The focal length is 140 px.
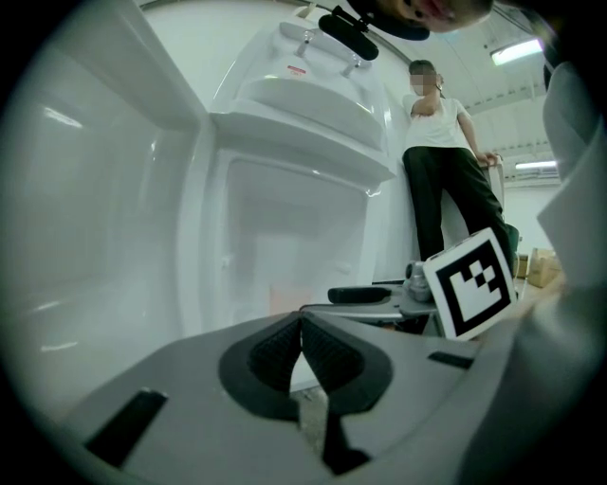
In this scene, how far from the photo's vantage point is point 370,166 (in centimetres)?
19.7

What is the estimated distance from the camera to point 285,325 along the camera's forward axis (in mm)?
85

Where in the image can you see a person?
(442, 170)

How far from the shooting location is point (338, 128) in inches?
5.94

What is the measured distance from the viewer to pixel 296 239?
0.36 m

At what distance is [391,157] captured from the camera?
0.20 metres

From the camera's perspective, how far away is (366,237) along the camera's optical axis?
24.0cm

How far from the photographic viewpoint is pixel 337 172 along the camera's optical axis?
208 millimetres

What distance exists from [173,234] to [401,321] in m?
0.21

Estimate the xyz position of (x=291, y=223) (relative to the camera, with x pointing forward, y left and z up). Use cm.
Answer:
(35.4, 2.8, 4.8)

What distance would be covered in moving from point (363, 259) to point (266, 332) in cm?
21.5

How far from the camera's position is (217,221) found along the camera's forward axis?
0.16 meters

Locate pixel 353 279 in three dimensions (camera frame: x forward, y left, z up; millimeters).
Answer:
(253, -94, -70)

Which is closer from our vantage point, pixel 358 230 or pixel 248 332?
pixel 248 332

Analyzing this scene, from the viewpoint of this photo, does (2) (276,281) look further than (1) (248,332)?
Yes

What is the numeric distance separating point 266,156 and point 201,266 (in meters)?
0.16

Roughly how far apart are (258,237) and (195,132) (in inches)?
9.82

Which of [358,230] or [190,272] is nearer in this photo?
[190,272]
